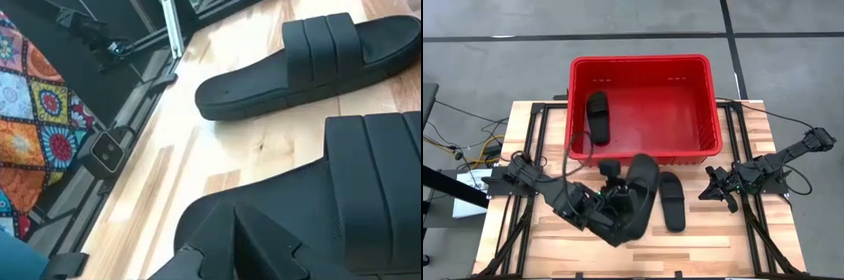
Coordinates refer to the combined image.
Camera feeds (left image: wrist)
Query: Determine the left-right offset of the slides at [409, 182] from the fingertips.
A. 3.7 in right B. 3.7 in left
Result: A
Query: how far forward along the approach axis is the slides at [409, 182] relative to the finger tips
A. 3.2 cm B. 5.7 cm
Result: B
